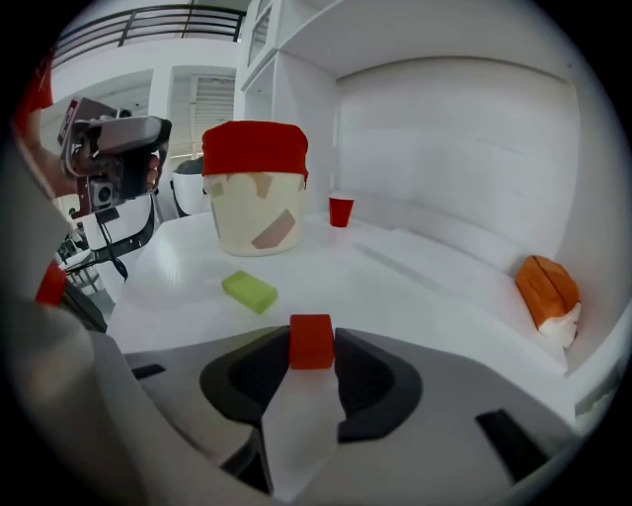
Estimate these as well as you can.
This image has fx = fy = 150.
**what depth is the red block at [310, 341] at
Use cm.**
roughly 9.5 cm

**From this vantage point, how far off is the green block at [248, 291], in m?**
roughly 0.146 m

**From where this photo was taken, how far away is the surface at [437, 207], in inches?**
roughly 11.0 in

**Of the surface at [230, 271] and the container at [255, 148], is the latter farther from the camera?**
no

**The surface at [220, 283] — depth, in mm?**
roughly 170 mm

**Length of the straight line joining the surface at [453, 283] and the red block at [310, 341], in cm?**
roughly 21.8 cm

